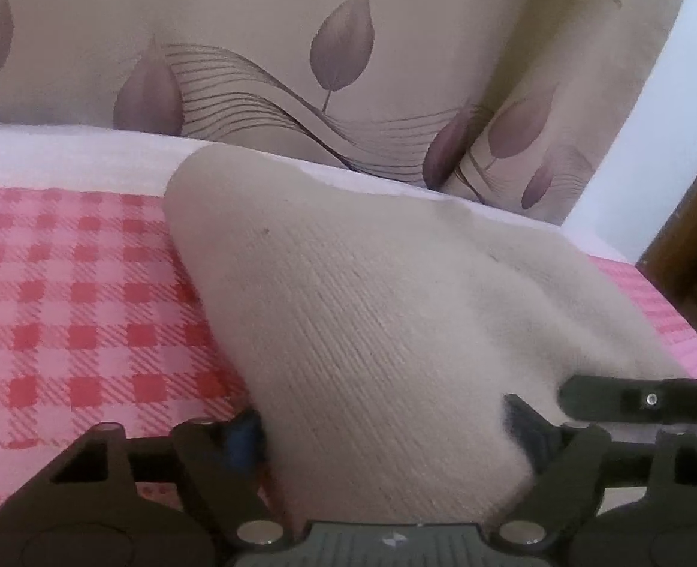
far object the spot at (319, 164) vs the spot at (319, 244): the spot at (319, 164)
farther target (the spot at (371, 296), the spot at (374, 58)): the spot at (374, 58)
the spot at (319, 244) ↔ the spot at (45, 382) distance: 0.112 metres
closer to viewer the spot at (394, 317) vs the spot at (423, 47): the spot at (394, 317)
